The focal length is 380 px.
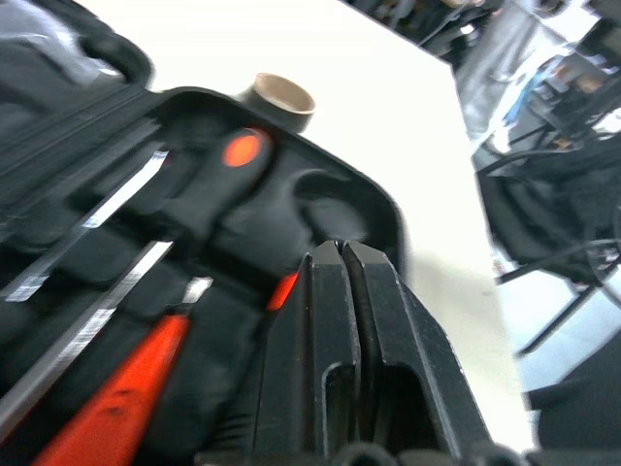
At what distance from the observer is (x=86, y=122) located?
0.151 meters

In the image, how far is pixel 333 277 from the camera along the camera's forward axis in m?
0.071

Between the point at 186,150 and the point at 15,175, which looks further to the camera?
the point at 186,150

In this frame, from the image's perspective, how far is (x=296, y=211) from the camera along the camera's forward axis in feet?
0.597

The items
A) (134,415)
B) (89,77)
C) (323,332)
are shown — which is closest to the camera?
(323,332)

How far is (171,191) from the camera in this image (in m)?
0.154

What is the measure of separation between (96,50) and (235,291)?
5.75 inches

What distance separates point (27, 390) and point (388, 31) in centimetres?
72.3

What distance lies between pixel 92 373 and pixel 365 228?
0.137 meters

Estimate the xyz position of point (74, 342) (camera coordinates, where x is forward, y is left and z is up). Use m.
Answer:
(0.105, 0.065, -0.030)

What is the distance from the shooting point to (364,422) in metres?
0.061

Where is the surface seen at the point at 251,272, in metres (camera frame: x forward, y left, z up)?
(0.151, 0.022, -0.015)

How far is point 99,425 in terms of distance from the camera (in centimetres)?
9.3

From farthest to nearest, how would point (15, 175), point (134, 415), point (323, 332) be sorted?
point (15, 175)
point (134, 415)
point (323, 332)

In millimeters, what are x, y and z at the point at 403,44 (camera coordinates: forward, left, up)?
(649, -160, 326)

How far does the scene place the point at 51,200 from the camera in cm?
12.4

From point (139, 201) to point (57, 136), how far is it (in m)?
0.037

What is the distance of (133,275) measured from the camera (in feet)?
0.413

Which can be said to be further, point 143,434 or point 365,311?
point 143,434

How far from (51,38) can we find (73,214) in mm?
110

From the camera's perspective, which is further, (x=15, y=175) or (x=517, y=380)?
(x=517, y=380)

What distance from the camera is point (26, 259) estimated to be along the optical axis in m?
0.112
